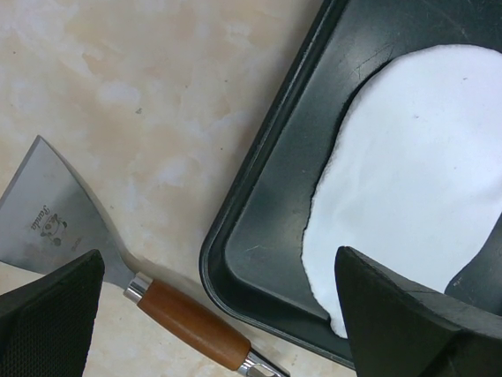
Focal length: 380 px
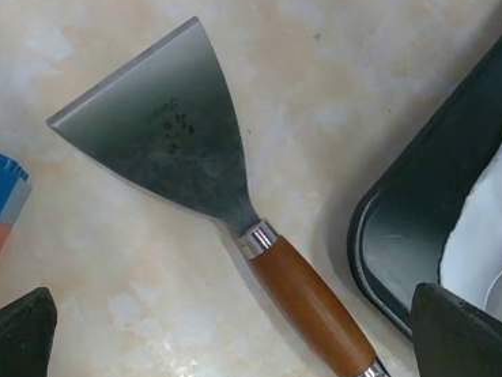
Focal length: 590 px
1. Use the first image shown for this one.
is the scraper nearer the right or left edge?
left
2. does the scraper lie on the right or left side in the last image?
left
